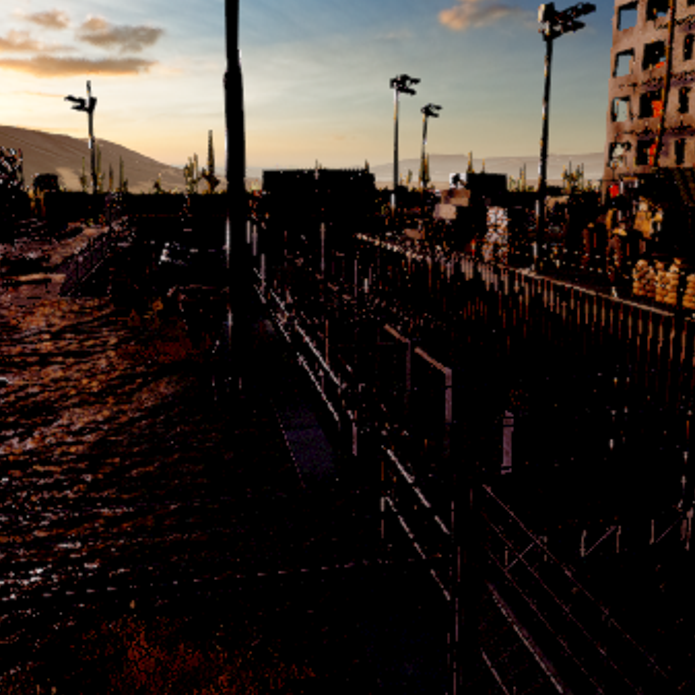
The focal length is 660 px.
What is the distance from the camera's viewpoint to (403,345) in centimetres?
3036

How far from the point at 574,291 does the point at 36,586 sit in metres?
21.8

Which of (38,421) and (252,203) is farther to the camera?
(252,203)

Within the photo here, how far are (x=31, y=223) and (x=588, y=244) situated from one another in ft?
111

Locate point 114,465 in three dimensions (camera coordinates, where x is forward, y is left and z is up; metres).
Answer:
(9.64, 3.25, -1.59)

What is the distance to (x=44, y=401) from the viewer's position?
1241 cm

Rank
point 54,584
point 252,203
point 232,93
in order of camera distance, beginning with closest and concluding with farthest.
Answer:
point 54,584 < point 232,93 < point 252,203

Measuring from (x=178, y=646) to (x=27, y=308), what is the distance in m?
17.4

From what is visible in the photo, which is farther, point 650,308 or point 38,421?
point 650,308

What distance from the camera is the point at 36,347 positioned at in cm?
1617

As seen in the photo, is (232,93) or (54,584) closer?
(54,584)

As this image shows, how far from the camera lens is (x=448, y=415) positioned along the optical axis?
26083 mm

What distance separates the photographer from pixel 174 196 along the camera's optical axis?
232 ft

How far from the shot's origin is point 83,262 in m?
31.5

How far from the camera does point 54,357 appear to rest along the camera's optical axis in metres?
15.4

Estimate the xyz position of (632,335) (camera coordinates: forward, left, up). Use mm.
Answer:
(21536, -9480, 507)

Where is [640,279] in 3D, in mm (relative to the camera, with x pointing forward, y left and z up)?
(22501, -10278, 2473)

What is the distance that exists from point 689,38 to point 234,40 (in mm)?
52825

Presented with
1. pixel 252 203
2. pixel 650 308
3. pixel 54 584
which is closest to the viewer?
pixel 54 584

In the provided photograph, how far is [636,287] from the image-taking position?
22810mm

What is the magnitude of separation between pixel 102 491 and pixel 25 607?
6426mm

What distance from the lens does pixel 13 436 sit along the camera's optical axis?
36.2 feet

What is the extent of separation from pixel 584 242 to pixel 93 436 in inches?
966
